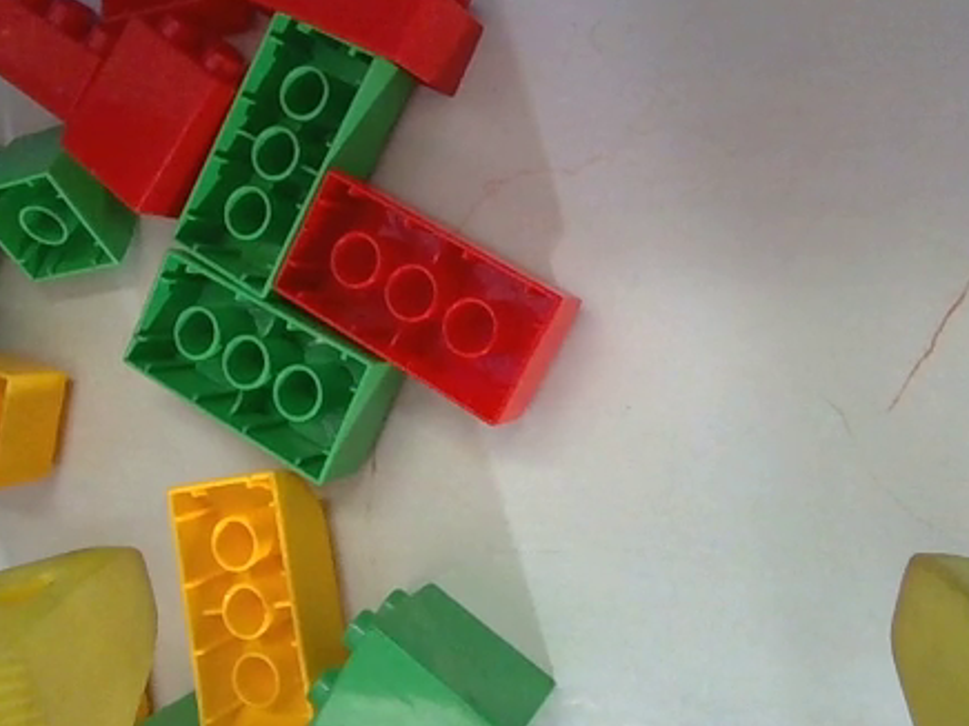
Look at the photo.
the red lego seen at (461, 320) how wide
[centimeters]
3.1 centimeters

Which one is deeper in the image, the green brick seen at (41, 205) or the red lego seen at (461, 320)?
the green brick

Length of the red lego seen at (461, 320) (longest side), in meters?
0.065 meters

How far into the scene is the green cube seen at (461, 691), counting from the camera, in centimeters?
17.9 centimeters

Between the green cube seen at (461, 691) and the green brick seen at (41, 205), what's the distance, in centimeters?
16.2 centimeters

